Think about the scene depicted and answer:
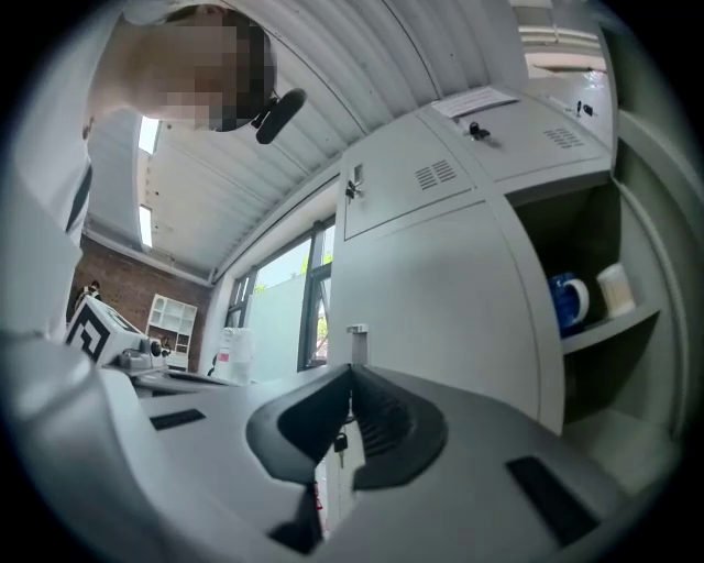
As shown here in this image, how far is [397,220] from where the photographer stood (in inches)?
10.89

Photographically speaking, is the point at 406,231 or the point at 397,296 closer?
the point at 397,296

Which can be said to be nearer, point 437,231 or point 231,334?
point 437,231

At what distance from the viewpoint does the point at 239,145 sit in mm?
1153

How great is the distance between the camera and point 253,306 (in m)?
2.277

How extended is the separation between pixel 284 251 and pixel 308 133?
1503 mm

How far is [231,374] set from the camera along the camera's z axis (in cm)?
88.9

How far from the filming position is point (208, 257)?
2809 mm

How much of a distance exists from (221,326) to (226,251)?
1455 millimetres

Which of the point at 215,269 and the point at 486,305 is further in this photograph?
the point at 215,269

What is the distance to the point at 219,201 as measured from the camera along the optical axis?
170.1 cm

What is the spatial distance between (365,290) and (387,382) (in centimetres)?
19.0

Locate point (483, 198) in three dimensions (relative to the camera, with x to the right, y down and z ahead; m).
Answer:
(0.191, -0.124, 0.194)

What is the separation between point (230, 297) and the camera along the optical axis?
2.953m

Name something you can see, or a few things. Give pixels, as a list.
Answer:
- white cup (616, 289)
- blue mug (569, 299)

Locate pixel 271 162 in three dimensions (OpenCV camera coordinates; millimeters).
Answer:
(-863, -1239, 1388)

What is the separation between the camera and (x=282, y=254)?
226.2cm

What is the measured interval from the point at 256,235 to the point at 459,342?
2593 mm
